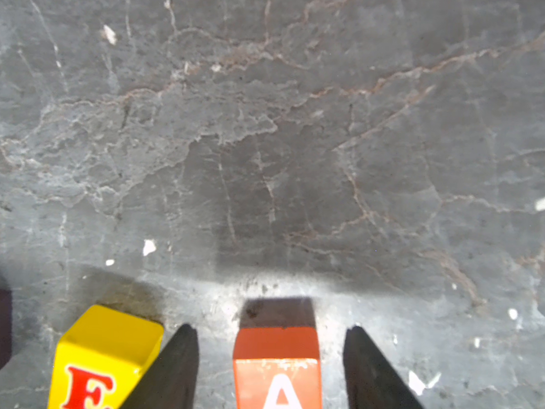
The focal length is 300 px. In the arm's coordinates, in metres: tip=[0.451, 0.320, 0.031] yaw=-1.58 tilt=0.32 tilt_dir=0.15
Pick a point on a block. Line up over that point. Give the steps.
Block: at (277, 382)
Going straight down, the gripper lands at: (279, 307)
Error right in the picture: about 0.000 m
Error up in the picture: about -0.014 m
Picture right, in the arm's axes = (cos(yaw), sin(yaw)) = (cos(-1.58), sin(-1.58)) = (-0.009, -1.000)
Picture up, in the arm's axes = (-sin(yaw), cos(yaw)) = (1.000, -0.009)
Move = error right * picture right + error up * picture up = 0.000 * (-0.009, -1.000) + (-0.014) * (1.000, -0.009) = (-0.014, 0.000) m
Target = tip + move = (0.451, 0.320) + (-0.014, 0.000) = (0.437, 0.320) m
Distance to move = sqrt((-0.014)^2 + 0.000^2) = 0.014 m
Lined up already (within 0.02 m)? 0.014 < 0.02, so yes
